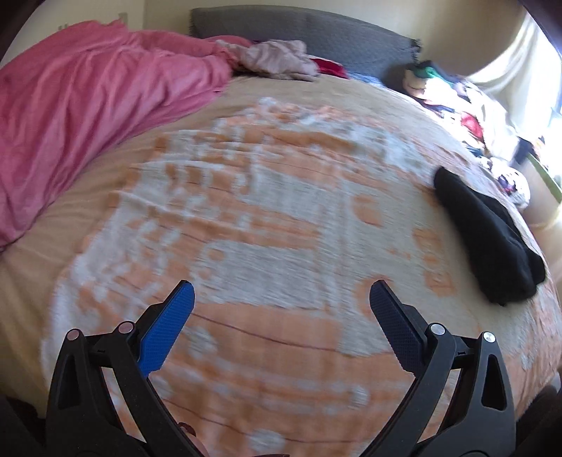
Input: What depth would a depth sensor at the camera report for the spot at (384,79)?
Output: 148.2 cm
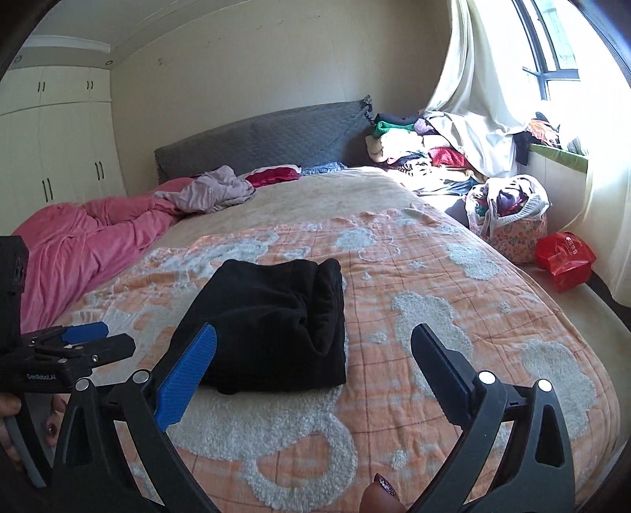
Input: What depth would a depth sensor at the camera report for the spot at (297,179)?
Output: 166.1 cm
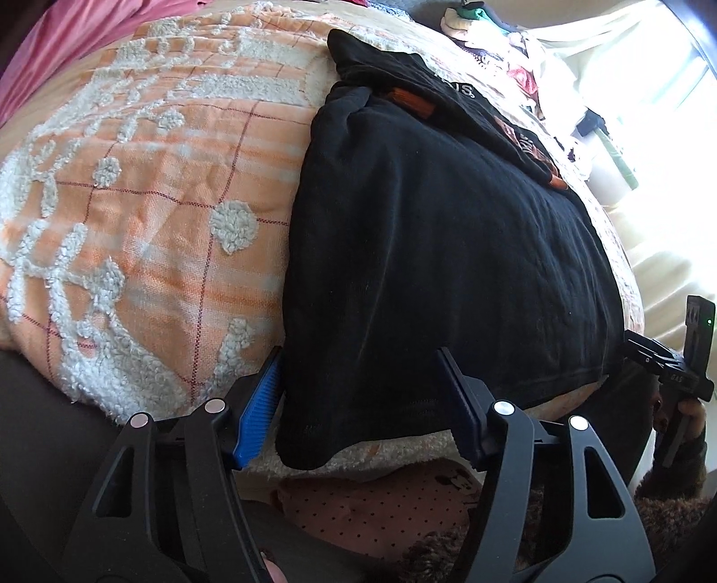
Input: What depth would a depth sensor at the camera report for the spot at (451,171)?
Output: 16.6 cm
